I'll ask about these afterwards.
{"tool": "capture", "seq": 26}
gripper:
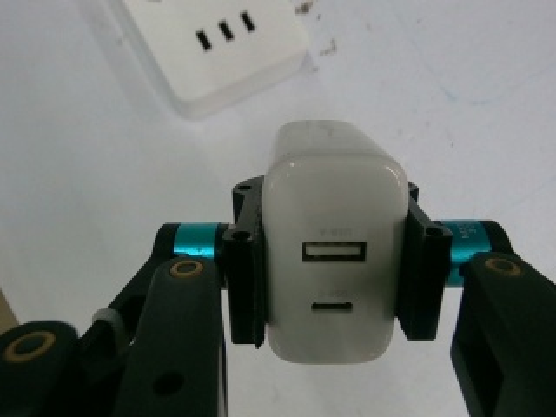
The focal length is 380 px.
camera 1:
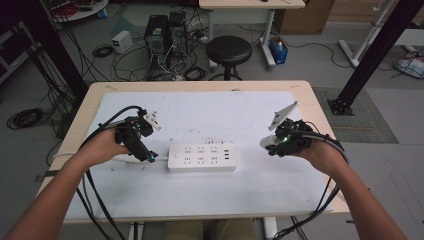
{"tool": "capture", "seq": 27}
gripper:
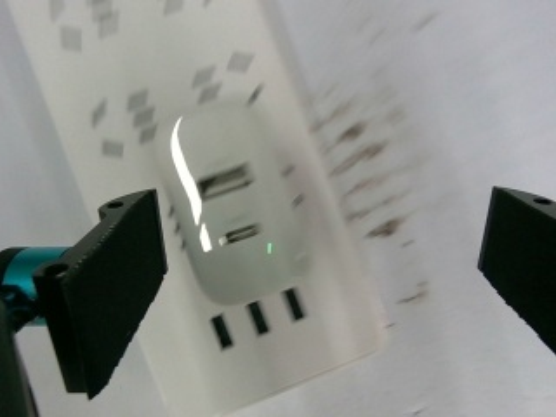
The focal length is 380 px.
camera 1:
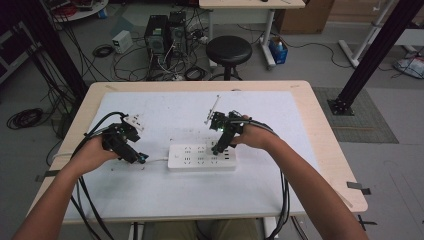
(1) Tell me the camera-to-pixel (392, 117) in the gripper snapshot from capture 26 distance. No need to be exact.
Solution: 10 inches.
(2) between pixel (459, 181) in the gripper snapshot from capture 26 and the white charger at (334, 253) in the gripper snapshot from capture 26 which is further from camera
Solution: Pixel (459, 181) in the gripper snapshot from capture 26.
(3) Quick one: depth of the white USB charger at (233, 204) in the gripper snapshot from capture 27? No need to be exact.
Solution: 5 inches.
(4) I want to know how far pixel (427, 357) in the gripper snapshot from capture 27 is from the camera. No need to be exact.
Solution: 7 inches.
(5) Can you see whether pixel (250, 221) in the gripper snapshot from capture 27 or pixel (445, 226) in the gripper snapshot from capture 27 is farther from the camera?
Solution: Pixel (445, 226) in the gripper snapshot from capture 27.
